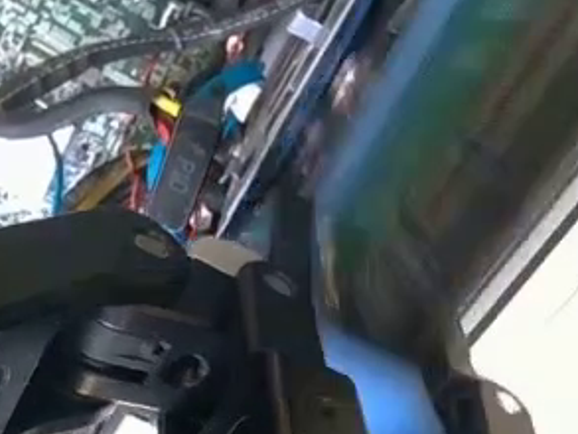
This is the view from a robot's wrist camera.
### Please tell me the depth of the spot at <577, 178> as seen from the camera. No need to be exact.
about 19 cm

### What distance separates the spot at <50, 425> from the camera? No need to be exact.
about 10 cm

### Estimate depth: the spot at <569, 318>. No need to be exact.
about 39 cm

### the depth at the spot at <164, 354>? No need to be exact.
about 11 cm

